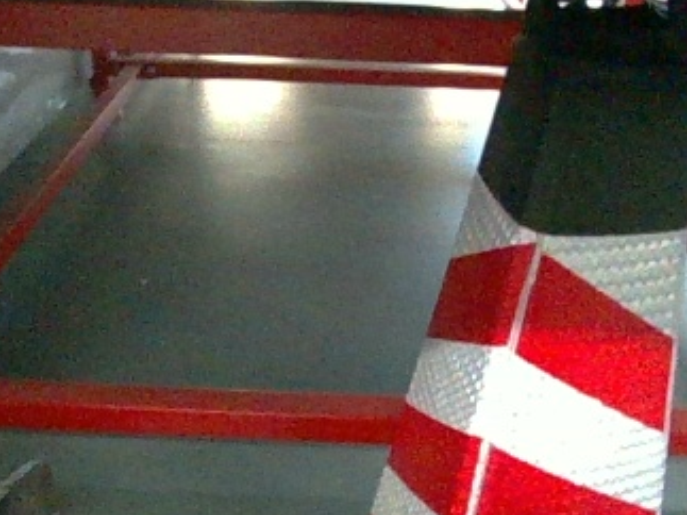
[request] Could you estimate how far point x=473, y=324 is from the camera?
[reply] 54 cm
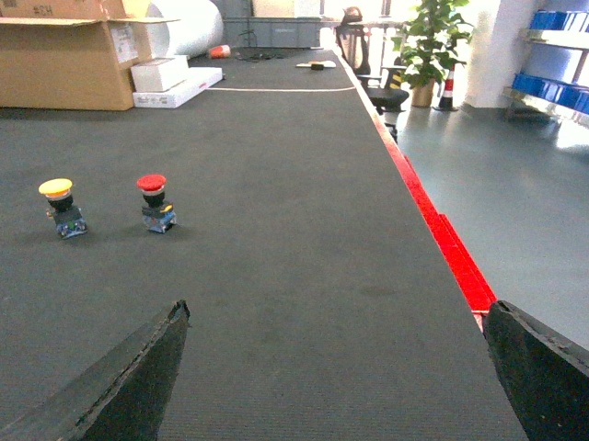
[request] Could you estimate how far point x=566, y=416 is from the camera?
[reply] 7 cm
